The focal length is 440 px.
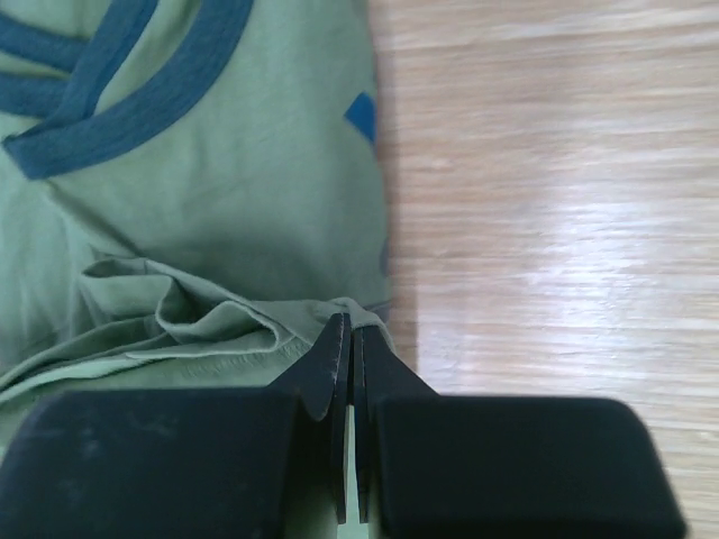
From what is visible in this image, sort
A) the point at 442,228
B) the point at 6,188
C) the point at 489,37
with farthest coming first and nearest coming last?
the point at 6,188 → the point at 442,228 → the point at 489,37

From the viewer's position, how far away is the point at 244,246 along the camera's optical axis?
185 mm

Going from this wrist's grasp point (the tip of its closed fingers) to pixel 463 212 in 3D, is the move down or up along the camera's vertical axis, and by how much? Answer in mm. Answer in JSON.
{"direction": "up", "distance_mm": 40}

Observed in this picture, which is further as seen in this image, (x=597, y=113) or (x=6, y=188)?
(x=6, y=188)

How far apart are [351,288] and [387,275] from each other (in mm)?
16

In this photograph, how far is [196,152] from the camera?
17.4 centimetres

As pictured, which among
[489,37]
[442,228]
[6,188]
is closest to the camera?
[489,37]

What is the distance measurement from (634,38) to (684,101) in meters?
0.027

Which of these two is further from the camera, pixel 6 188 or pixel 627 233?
pixel 6 188

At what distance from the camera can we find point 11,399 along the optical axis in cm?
20.5

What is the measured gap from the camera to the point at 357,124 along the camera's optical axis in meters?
0.164

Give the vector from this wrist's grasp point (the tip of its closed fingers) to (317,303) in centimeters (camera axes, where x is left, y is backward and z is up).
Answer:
(1.4, -2.2, 0.4)

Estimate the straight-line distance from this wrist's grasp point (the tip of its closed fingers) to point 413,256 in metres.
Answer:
0.047

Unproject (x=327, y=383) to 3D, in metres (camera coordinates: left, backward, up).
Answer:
(0.006, -0.084, -0.022)

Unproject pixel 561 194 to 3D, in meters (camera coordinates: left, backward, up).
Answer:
(-0.075, -0.163, 0.028)

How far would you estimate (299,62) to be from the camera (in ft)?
0.524

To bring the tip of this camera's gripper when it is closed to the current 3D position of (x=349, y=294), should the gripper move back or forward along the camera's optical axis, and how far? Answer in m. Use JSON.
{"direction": "forward", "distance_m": 0.032}

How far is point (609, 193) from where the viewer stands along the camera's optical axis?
16.0cm

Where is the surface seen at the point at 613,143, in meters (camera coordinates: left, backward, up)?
(-0.090, -0.155, 0.045)

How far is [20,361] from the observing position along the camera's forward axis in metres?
0.229

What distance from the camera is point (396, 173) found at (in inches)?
6.81

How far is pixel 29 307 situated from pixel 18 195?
56 millimetres

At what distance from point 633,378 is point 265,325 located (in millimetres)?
151

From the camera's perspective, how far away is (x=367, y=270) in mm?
179

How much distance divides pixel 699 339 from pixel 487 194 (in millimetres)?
100

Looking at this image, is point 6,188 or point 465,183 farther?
point 6,188

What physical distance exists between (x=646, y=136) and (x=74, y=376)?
0.824ft
